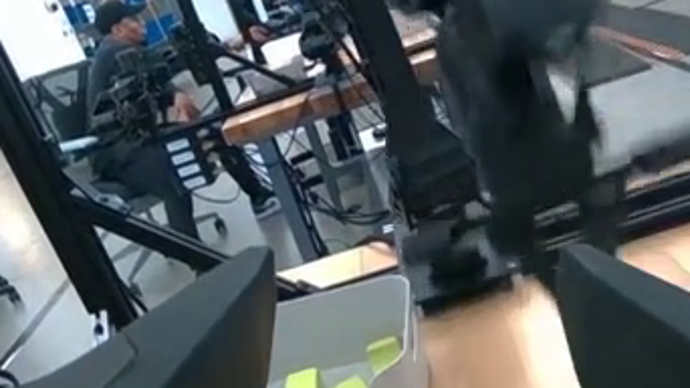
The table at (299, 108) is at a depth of 75.1 in.
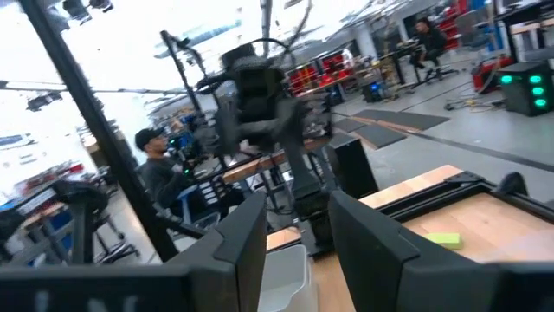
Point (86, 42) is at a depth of 144.4 in.
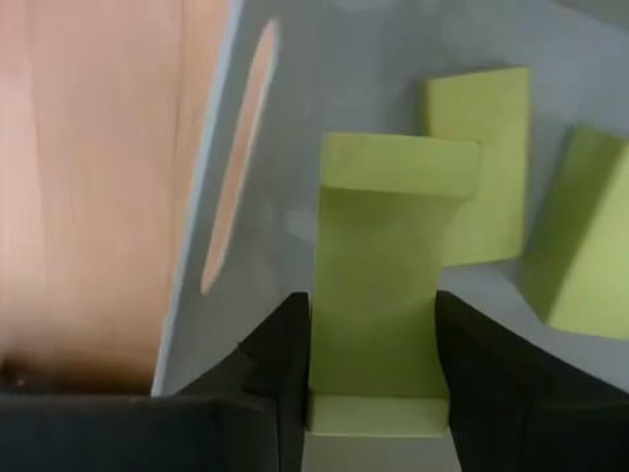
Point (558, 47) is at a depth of 5.4 in.
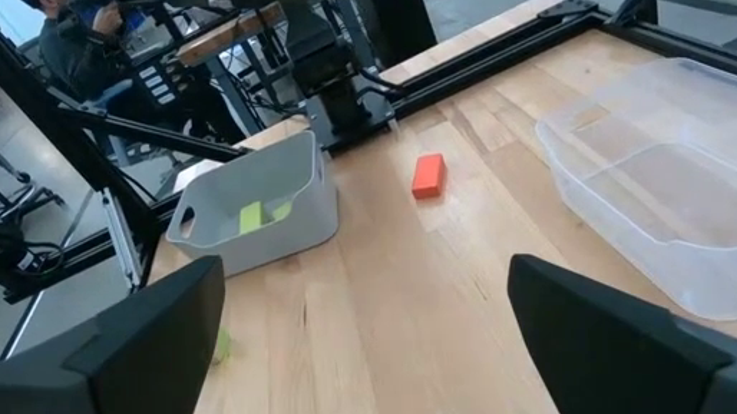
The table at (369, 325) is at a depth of 16.8 in.
